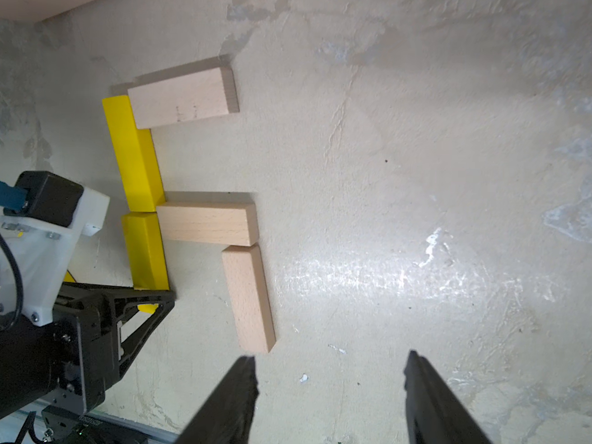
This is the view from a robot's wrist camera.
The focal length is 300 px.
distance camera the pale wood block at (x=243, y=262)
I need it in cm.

24.8 cm from the camera.

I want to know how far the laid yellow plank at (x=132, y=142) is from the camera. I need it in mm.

253 mm from the camera.

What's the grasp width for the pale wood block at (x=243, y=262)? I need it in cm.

About 3.3 cm across.

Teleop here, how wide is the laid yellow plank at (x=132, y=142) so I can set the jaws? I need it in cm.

My estimate is 3.4 cm.

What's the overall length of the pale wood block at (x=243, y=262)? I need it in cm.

close to 9.3 cm

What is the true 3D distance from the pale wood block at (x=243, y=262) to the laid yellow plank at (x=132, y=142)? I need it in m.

Around 0.132 m, point to point.

